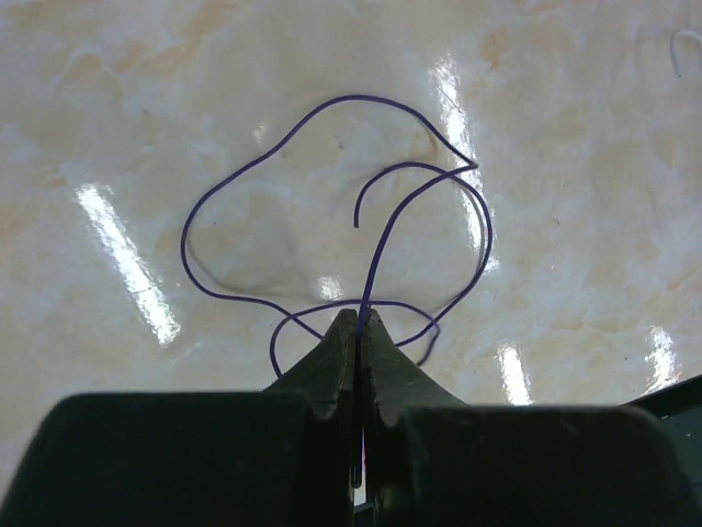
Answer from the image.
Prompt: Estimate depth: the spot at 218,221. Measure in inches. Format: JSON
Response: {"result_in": 7.1}

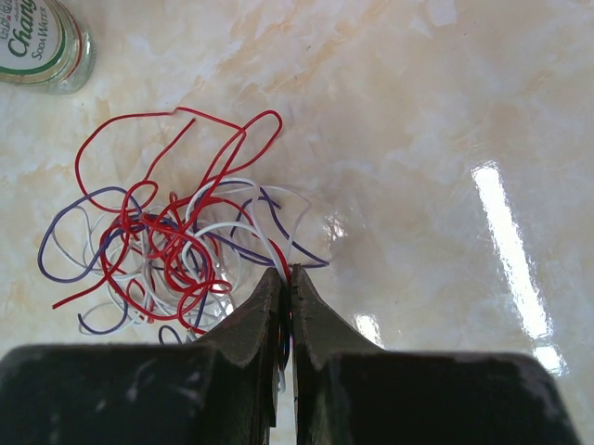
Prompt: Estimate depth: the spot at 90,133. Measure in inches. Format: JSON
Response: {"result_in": 10.0}

